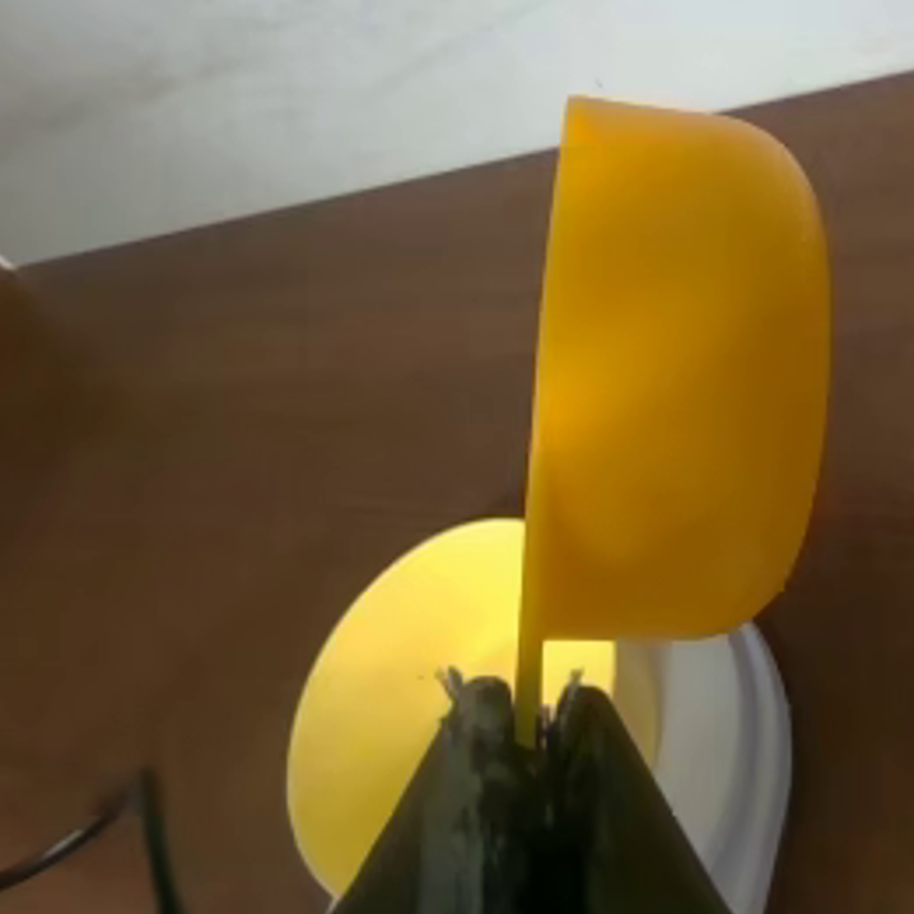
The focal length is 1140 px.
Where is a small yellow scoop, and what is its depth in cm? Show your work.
Pixel: (688, 288)
Edge pixels: (664, 634), (700, 117)
Size in the image = sqrt((700 - 664)^2 + (634 - 117)^2) = 518 px
Actual size ≈ 5.0 cm
Depth = focal length * actual size / size in the image = 1140 * 5.0 / 518 = 11.0 cm
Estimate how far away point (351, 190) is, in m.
0.76
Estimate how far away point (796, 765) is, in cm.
35.3
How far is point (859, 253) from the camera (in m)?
0.47
